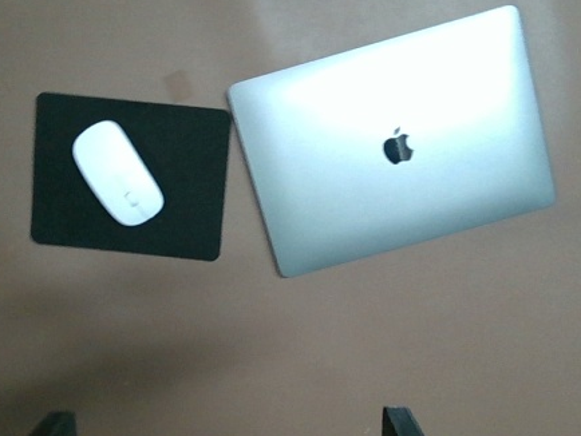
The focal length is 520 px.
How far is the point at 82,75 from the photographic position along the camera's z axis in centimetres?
52.6

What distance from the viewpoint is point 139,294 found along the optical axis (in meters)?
0.559

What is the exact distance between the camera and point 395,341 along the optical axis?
0.578 m

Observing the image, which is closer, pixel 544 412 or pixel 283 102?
pixel 283 102

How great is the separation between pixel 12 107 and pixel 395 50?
1.313 ft

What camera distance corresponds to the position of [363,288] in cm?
56.9

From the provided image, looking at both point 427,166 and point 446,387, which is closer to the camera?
point 427,166

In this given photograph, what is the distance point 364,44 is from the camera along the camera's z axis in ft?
1.757

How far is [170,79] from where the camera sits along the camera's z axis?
20.90 inches

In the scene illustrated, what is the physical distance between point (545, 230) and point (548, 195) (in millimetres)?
38

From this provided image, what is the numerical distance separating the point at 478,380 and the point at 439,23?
1.277ft

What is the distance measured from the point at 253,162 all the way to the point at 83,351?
0.283m

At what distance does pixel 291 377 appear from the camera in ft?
1.897

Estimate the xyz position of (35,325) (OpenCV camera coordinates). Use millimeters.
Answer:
(-283, 120, 558)

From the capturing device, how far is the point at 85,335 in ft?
1.842

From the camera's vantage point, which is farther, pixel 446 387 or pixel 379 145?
pixel 446 387

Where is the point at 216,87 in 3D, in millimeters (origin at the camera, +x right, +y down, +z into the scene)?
(-77, -135, 534)

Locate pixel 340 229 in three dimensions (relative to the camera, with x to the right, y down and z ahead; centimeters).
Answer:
(5.3, 1.2, 55.3)

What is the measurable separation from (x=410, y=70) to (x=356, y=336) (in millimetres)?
288

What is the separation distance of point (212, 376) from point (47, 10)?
0.425 meters

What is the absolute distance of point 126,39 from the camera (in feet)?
1.718
